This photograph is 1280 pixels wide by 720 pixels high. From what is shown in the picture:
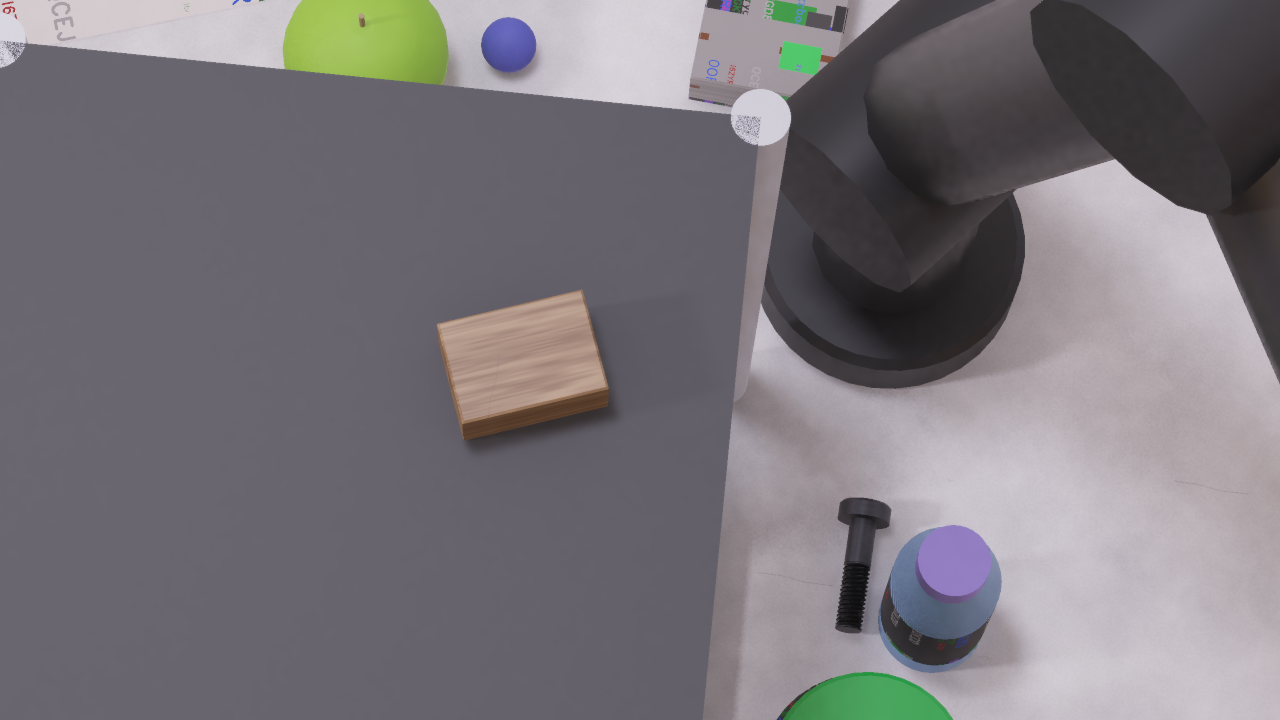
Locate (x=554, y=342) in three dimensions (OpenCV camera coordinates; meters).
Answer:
(-0.030, -0.006, 1.385)

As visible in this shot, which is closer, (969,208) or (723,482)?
(723,482)

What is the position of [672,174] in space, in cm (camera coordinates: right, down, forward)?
(1.2, -6.7, 142.8)

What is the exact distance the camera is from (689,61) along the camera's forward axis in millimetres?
1795

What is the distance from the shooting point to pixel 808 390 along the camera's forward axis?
1750 mm

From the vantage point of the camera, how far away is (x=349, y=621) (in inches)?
54.20

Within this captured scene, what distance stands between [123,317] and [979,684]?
18.73 inches

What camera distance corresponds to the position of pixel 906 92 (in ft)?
4.950

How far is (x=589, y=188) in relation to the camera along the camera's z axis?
142.6 cm

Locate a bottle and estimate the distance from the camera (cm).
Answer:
(939, 598), 162.2 cm

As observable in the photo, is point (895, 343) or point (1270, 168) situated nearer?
point (1270, 168)

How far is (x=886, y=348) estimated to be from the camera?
67.71 inches

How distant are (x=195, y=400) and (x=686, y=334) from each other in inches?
6.91

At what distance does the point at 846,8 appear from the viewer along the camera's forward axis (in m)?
1.775

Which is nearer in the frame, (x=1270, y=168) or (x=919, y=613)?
(x=1270, y=168)

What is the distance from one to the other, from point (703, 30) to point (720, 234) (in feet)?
1.191

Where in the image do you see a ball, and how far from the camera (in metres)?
(508,44), 1.770 metres

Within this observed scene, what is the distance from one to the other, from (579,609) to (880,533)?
1.227 feet

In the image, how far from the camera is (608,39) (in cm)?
179.7
